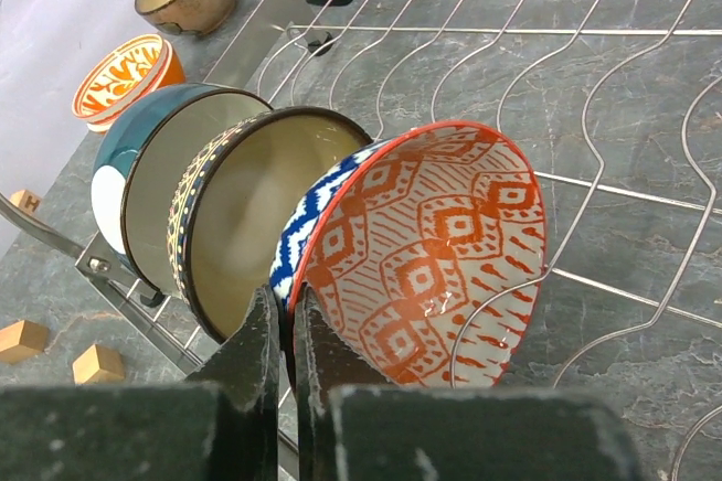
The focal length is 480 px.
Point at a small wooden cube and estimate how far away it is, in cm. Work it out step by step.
Location: (17, 342)
Opposite edges: (9, 325), (23, 359)
Size in the image = sqrt((23 - 9)^2 + (359 - 325)^2) = 37 px
Real size: about 3.3 cm
Depth = focal length * real size / size in the image = 480 * 3.3 / 37 = 42.8 cm
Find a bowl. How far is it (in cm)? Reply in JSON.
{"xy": [413, 234], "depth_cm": 17.5}
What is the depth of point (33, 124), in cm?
62.9
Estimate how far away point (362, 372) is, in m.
0.083
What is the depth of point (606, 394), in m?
0.199
